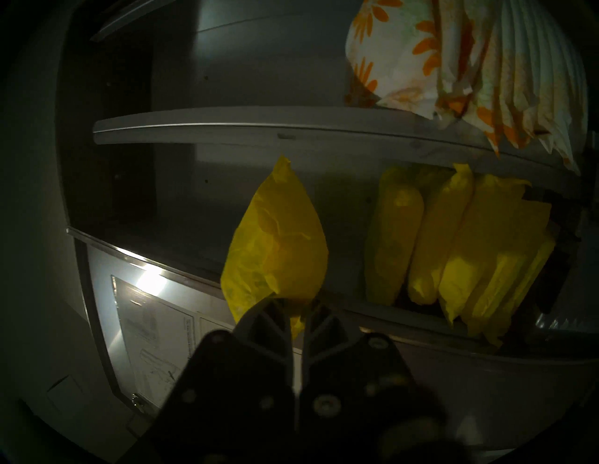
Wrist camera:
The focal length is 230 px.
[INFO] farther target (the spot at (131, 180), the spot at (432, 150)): the spot at (131, 180)
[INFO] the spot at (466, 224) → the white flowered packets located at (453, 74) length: 73 millimetres
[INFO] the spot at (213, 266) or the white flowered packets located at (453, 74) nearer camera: the white flowered packets located at (453, 74)
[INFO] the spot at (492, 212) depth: 104 millimetres
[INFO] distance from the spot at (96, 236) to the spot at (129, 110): 178 millimetres
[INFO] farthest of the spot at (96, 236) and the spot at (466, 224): the spot at (96, 236)
